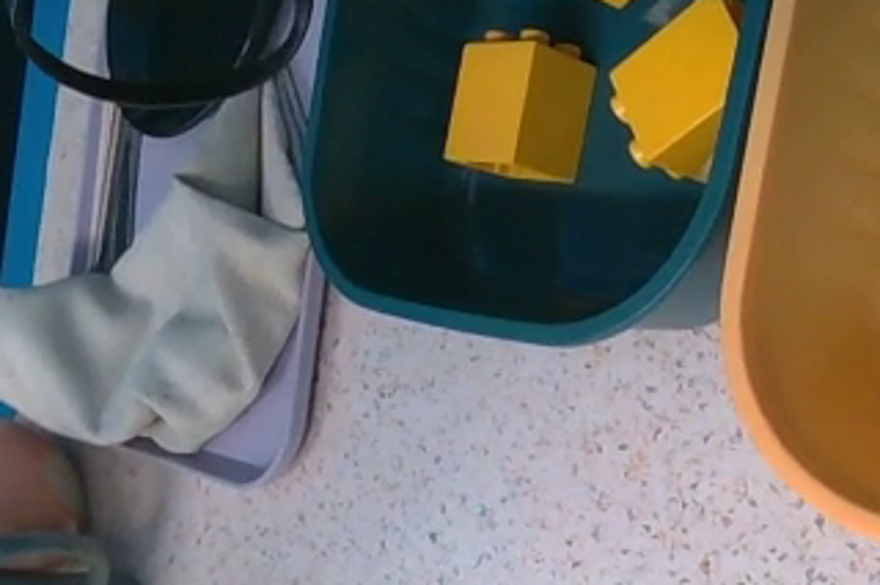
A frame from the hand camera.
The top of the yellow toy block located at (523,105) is 3.6 centimetres above the work surface.
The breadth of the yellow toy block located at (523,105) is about 4.3 centimetres.
